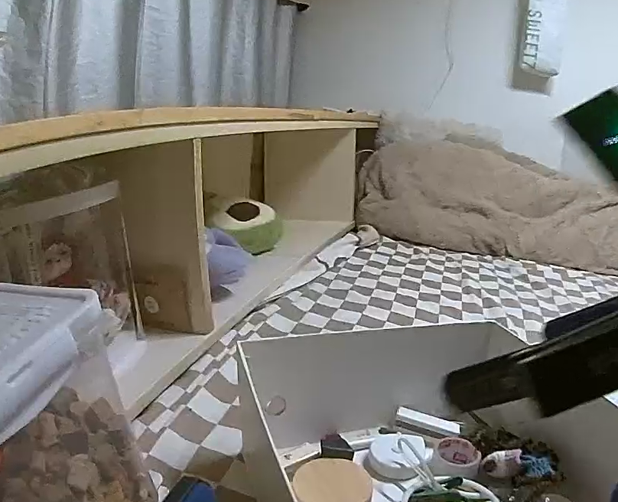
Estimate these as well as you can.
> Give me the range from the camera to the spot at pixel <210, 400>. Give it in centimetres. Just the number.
48.7
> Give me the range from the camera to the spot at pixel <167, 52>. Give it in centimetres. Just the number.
91.6
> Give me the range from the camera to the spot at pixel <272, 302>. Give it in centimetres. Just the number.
74.8
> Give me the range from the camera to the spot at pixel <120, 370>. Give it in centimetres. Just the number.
51.5
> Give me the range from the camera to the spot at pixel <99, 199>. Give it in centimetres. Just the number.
48.1
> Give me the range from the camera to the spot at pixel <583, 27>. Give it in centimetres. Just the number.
117.2
